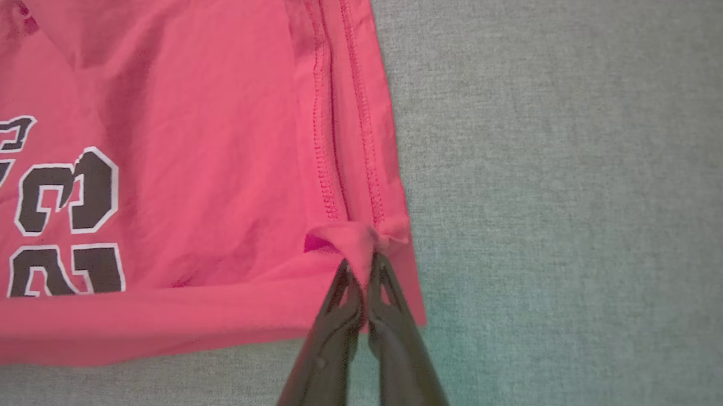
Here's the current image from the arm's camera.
1. Tell me the distance from the viewpoint to the spot at pixel (102, 200).
16.6 cm.
2. When you look at this photo, can you tell me which of the two, the spot at pixel (139, 154) or the spot at pixel (318, 182), is positioned farther away from the camera that took it?
The spot at pixel (139, 154).
3. distance from the spot at pixel (718, 127) to the spot at pixel (603, 80)?
5.6 cm.
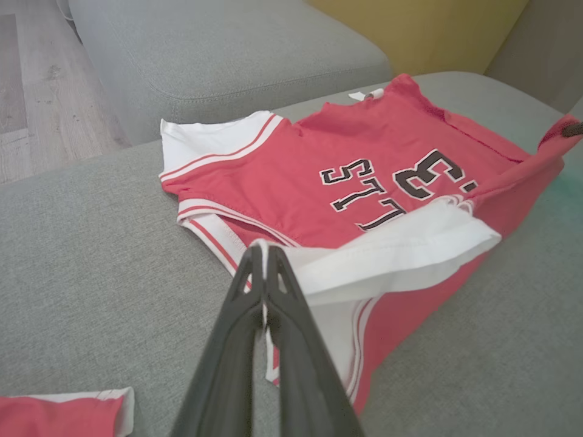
4. Tell me the distance from the viewpoint to the spot at pixel (123, 215).
24.0 cm.
5. When you look at this photo, can you tell me which of the two, the spot at pixel (550, 53) or the spot at pixel (71, 67), is positioned farther away from the camera that took it?
The spot at pixel (71, 67).
6. distance from the spot at pixel (276, 277) to the spot at pixel (432, 299)?
18.2 cm.
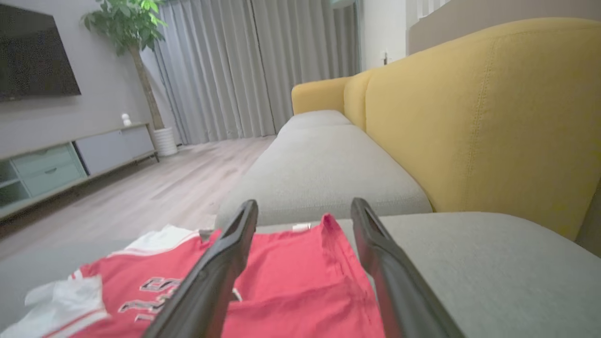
7. Tell me the distance from the viewpoint to the spot at pixel (236, 110).
356.1 cm.
8. When you look at this photo, can you tell me which of the two, the spot at pixel (260, 142) or the spot at pixel (549, 192), is positioned farther away from the camera that took it?
The spot at pixel (260, 142).
9. distance from the spot at pixel (66, 180) to the spot at pixel (549, 192)?
271.2 cm.
